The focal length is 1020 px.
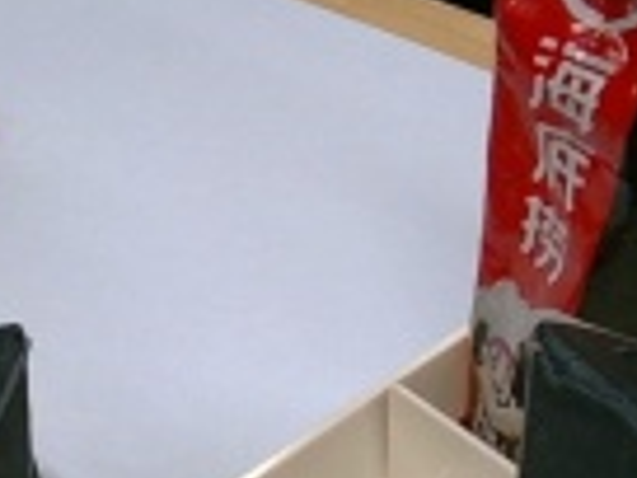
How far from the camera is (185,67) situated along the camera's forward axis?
0.533 meters

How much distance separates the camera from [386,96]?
19.94 inches

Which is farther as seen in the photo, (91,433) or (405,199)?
(405,199)

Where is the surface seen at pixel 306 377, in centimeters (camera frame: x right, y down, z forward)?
(-0.5, 4.9, 36.1)

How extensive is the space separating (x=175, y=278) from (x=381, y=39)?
20.9cm

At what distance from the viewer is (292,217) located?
0.432m

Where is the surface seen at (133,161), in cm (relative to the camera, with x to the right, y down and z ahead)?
(-8.6, -3.6, 46.7)

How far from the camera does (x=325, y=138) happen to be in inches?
18.91

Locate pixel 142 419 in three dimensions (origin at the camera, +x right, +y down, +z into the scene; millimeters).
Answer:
(-61, 62, 344)

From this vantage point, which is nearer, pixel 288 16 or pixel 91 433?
pixel 91 433

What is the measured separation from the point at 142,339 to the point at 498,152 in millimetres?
170

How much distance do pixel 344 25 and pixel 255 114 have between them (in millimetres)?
96

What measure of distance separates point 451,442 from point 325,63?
0.306m

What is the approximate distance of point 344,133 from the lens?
482mm

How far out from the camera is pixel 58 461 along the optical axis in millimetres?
329

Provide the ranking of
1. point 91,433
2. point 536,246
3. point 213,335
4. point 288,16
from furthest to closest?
point 288,16
point 213,335
point 91,433
point 536,246

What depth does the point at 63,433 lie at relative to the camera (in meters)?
0.339

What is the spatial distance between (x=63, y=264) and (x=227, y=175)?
0.088 meters

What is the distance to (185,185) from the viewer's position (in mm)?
452

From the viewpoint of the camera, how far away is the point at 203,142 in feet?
1.568

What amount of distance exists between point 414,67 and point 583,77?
0.305m

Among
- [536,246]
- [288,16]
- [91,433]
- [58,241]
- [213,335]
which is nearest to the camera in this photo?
[536,246]
